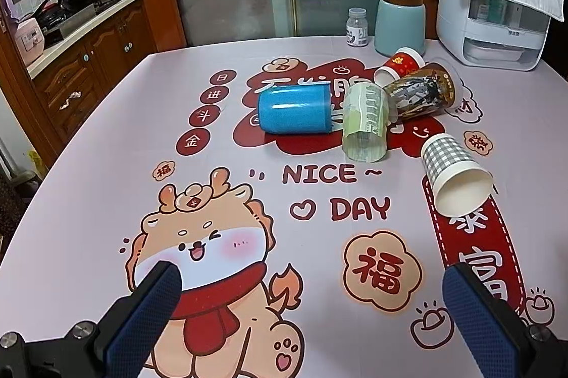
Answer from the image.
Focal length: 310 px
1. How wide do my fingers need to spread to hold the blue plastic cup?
roughly 7.0 centimetres
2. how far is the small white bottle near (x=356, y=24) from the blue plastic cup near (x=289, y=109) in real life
roughly 34.9 centimetres
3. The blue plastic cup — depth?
roughly 42.4 centimetres
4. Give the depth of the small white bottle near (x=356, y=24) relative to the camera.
roughly 63.0 centimetres
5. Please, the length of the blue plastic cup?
roughly 10.3 centimetres
